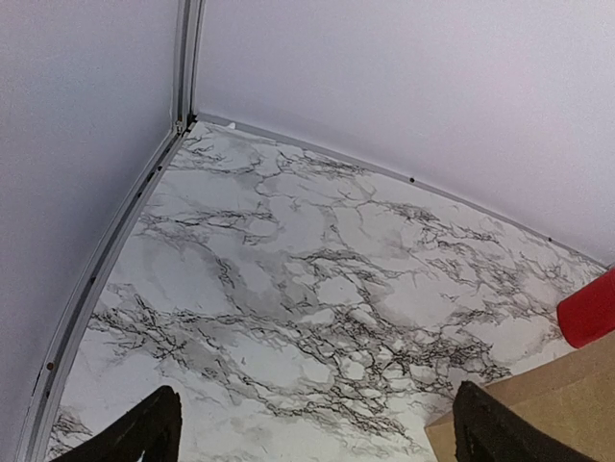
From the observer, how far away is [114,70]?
28.6cm

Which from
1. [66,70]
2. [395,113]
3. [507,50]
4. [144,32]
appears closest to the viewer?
[66,70]

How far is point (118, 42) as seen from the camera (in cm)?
27.0

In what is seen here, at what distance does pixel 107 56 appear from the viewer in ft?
0.85

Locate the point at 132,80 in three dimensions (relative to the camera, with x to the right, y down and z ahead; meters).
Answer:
(-0.229, -0.198, 0.333)

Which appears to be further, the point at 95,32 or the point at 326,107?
the point at 326,107

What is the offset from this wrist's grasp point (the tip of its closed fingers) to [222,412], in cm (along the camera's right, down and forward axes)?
(-8.8, 11.5, 18.1)

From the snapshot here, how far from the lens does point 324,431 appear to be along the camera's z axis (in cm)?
28.9

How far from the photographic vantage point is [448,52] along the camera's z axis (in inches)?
15.66

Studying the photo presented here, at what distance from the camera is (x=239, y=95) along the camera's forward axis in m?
0.50

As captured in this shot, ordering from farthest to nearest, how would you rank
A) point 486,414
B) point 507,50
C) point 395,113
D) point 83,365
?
point 395,113 > point 507,50 > point 83,365 > point 486,414

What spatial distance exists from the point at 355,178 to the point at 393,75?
0.18 metres

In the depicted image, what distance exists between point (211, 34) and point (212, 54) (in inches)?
1.40

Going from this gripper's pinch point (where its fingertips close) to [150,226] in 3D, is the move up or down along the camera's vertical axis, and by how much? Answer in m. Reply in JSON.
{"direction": "up", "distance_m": 0.066}

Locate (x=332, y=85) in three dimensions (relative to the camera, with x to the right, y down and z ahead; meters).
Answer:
(0.029, -0.239, 0.472)

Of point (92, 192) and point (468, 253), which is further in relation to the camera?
point (468, 253)

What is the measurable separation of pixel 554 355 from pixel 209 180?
2.073ft

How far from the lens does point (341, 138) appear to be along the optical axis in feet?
1.80

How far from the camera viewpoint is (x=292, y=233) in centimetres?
41.9

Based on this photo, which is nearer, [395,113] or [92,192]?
[92,192]

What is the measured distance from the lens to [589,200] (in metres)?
0.55

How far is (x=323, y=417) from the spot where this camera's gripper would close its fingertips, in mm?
243

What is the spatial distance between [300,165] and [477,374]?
403mm

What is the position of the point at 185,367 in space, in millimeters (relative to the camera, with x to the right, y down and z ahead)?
(-127, 129, 289)

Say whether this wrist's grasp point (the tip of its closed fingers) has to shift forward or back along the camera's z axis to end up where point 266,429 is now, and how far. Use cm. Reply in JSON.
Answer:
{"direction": "forward", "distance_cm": 18.3}

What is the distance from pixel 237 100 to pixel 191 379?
0.43 metres

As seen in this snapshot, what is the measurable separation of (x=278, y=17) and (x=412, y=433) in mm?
565
